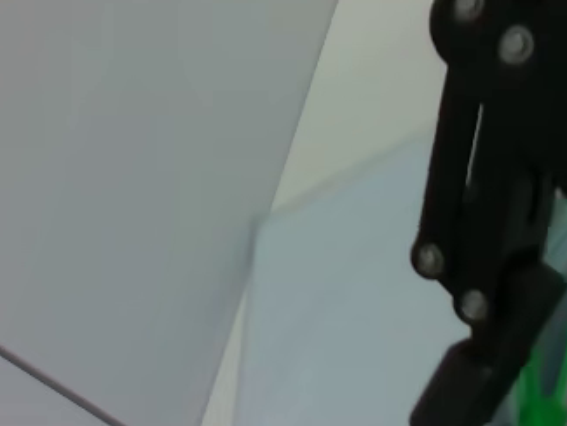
1. What is the Euclidean distance between the spot at (253, 4) and the spot at (409, 341) in mm?
205
2. For the log: distance between the spot at (63, 325) and the spot at (136, 93) in mm?
108
3. How far is the spot at (135, 259) away from the spot at (309, 266) in mm?
76
4. Compared with the spot at (63, 325), is the spot at (253, 4) closer to the camera? Return a boolean.
false
5. is the spot at (409, 341) further away than 200mm from cam
Return a boolean.
true
6. Tell me the distance from the viewpoint to the spot at (309, 266). Use mm.
462
